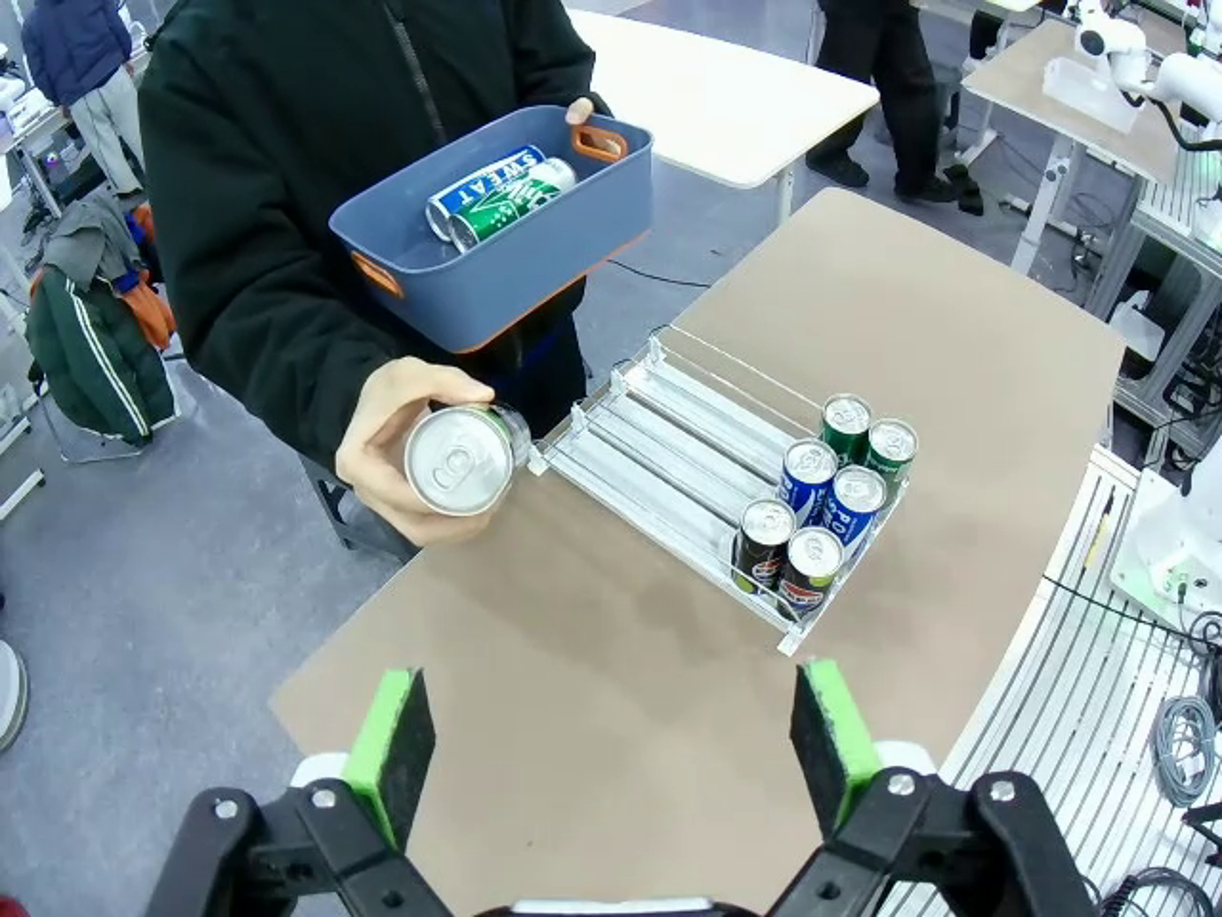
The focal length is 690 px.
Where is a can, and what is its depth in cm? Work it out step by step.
Location: (766, 530)
Opposite edges: (736, 536), (783, 554)
Size in pixels = sqrt((783 - 736)^2 + (554 - 536)^2) = 50 px
Actual size ≈ 4.7 cm
Depth = focal length * actual size / size in pixels = 690 * 4.7 / 50 = 64.9 cm
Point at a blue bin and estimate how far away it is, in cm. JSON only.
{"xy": [455, 297], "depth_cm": 53.4}
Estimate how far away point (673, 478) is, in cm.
79.4
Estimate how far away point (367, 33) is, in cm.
55.9
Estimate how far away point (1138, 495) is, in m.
0.86
